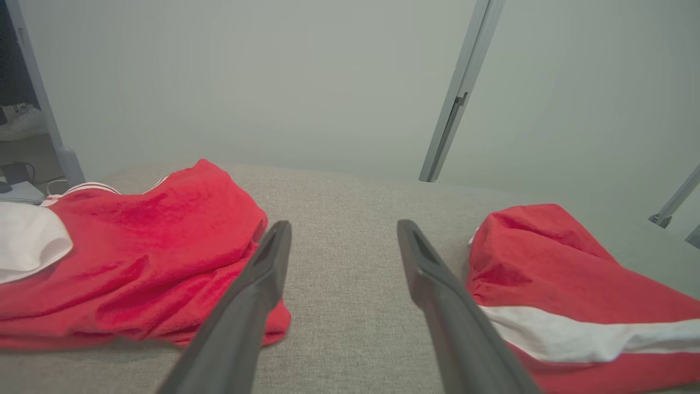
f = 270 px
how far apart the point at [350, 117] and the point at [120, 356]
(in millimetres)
Looks like 627 mm.
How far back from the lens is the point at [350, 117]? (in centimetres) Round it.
67 cm.
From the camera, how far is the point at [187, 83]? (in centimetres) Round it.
I'd say 59 cm.
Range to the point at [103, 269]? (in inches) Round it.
It's 7 in away.
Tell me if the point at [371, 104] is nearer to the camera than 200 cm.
yes
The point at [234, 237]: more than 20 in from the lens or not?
no
